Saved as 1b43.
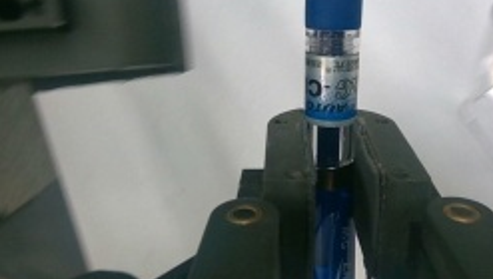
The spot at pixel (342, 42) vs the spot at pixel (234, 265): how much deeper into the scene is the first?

0.026 m

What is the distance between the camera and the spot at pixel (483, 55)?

0.230 m

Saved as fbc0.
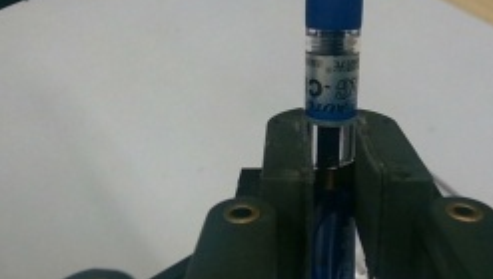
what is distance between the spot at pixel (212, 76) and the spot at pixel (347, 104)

0.215 m

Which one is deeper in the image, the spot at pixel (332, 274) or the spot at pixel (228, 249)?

The spot at pixel (332, 274)

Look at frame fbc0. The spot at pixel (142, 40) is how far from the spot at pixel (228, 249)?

0.294 m

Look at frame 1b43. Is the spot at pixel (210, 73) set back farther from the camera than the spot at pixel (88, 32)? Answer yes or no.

Yes

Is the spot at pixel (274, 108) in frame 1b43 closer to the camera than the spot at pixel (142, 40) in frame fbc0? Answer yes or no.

Yes

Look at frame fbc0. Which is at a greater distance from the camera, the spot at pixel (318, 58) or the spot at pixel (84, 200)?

The spot at pixel (84, 200)

